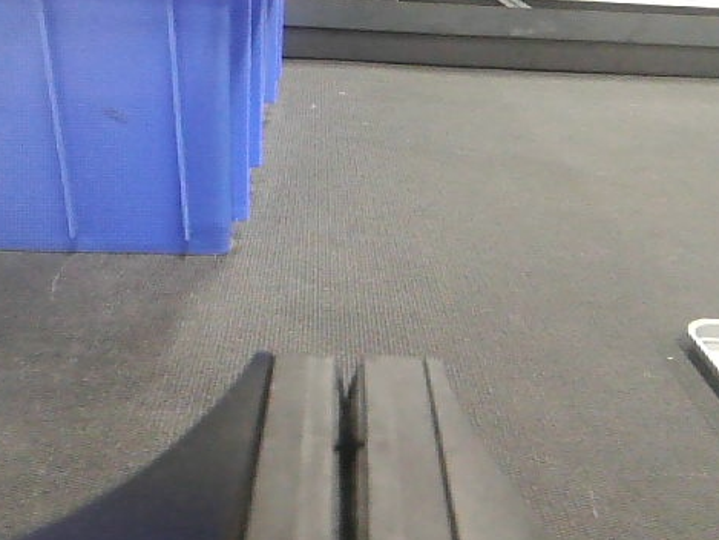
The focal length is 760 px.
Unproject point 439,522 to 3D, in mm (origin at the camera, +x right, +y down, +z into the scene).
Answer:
(8, 25, 78)

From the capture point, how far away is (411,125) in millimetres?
741

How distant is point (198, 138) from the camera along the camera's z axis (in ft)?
1.373

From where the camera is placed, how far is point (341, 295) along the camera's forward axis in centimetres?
42.6

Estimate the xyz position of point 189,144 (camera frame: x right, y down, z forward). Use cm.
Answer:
(-9.6, -7.0, 41.9)

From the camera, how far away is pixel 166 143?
0.417 metres

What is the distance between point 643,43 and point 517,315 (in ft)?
2.335

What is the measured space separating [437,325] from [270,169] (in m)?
0.251

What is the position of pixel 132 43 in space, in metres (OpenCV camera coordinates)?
(-0.117, -0.117, 0.383)

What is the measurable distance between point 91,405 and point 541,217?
35.3cm

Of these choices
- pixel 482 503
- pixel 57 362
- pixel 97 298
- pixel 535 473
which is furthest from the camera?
pixel 97 298

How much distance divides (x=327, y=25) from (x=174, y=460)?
3.097 feet

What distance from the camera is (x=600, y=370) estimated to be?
1.248 ft

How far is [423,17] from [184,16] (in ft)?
2.117

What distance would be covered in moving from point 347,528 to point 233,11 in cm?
36.0

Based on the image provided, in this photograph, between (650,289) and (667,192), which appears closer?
(650,289)

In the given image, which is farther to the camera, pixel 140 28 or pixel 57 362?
pixel 140 28

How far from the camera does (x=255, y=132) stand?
1.771 ft

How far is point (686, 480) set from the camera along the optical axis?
31.3cm

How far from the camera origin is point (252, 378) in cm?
10.7

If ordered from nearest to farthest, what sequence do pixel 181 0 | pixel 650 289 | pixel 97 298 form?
pixel 181 0
pixel 97 298
pixel 650 289

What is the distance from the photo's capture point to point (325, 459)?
87mm

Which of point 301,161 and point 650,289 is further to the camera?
point 301,161
